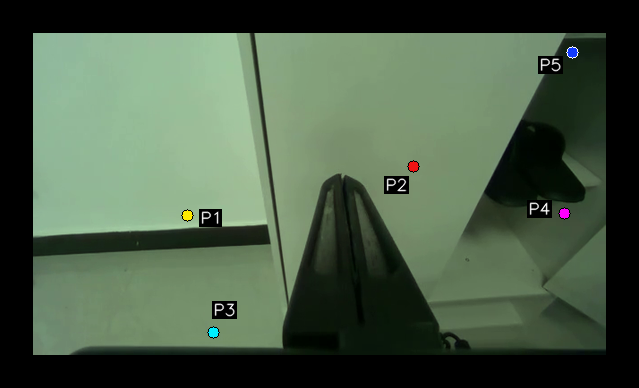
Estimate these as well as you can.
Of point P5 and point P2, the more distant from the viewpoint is point P5.
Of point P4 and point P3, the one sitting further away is point P3.
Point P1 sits 0.72 m from the camera.
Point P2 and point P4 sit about 0.39 m from each other.
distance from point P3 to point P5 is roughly 0.85 m
